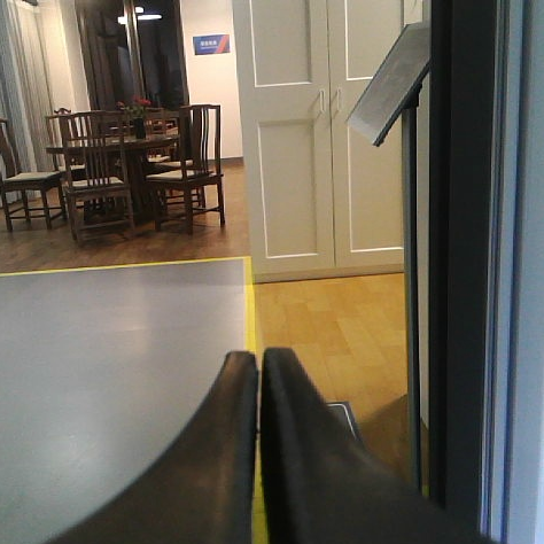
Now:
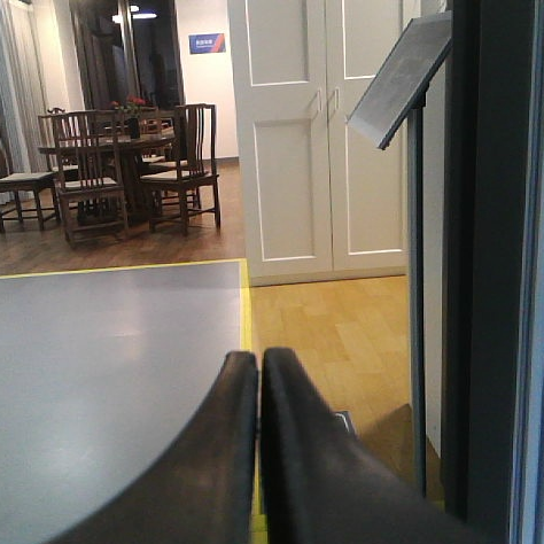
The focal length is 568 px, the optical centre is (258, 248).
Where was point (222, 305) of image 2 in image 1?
[226, 301]
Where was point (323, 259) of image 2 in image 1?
[325, 257]
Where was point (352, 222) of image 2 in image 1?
[354, 220]
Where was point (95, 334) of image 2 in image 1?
[103, 328]
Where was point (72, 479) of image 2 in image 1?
[84, 464]
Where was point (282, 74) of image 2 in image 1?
[286, 75]
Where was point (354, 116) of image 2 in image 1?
[352, 116]
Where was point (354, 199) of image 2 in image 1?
[356, 197]
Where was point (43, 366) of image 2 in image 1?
[53, 359]
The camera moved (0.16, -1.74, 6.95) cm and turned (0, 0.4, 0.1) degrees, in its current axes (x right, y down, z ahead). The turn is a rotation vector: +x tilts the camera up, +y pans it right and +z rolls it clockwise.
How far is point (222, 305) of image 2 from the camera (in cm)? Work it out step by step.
Match in image 1: (226, 301)
Lens distortion: small
With the camera's turn undone = (226, 301) rotated by (0, -0.4, -0.1) degrees = (222, 301)
Parallax in y = 301 - 305 = -4 px, too small to triangulate
Estimated depth ≈ 304.0 cm
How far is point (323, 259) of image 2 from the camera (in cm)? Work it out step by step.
Match in image 1: (325, 257)
Lens distortion: small
With the camera's turn undone = (325, 257) rotated by (0, -0.4, -0.1) degrees = (321, 257)
Parallax in x = 321 - 323 = -2 px, too small to triangulate
Estimated depth ≈ 340.2 cm
